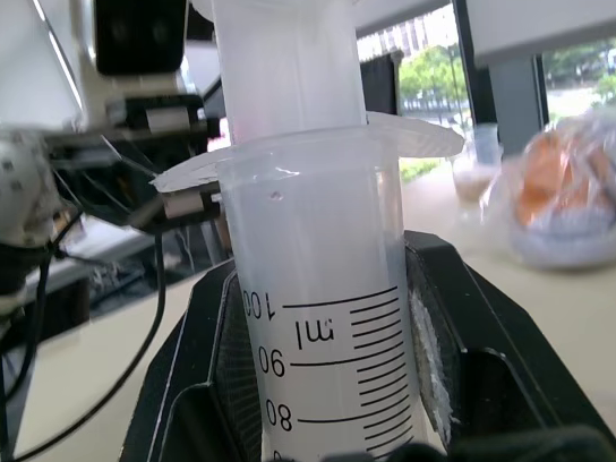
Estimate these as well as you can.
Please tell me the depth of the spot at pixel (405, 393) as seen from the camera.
Approx. 83 millimeters.
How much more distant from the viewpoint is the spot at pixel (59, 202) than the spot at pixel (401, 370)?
Approx. 167 millimeters.
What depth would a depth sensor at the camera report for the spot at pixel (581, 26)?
Approx. 661 millimeters.
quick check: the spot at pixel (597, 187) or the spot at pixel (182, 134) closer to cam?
The spot at pixel (182, 134).
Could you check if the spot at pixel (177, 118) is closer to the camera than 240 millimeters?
Yes.
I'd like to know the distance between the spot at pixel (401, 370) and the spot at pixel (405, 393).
Approx. 5 millimeters.
